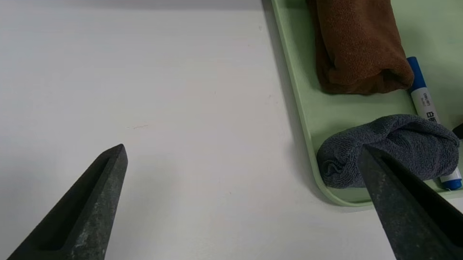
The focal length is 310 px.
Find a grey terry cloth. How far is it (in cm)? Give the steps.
Pixel: (416, 140)
Opposite edges: (316, 157), (459, 141)
Span in the image = sqrt((459 - 316)**2 + (157 - 141)**2) = 144 px
True span ~ 12.4 cm
Distance = focal length * true span / span in the image = 310 * 12.4 / 144 = 26.7 cm
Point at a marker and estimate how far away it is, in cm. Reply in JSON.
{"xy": [420, 95], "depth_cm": 31.9}
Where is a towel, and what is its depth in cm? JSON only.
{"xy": [363, 67], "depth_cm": 27.3}
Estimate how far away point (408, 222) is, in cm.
8.8
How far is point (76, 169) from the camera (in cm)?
25.3
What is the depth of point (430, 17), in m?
0.375
